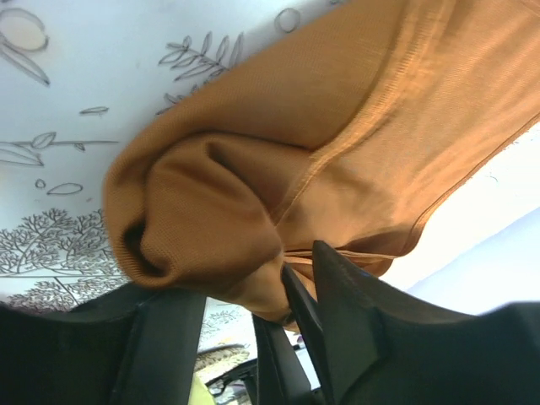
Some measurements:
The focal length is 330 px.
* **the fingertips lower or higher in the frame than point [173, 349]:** Higher.
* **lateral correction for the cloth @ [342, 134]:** 3.0 cm right.
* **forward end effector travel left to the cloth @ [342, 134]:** 1.4 cm.
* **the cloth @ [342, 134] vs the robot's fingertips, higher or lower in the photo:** Higher.
